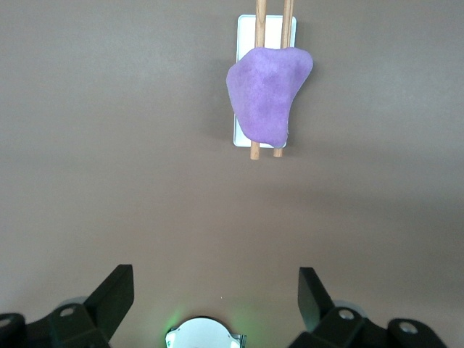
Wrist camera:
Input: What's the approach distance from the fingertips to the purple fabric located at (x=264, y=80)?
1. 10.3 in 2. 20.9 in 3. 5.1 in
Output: 1
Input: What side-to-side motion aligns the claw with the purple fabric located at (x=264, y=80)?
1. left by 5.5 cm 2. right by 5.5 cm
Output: 2
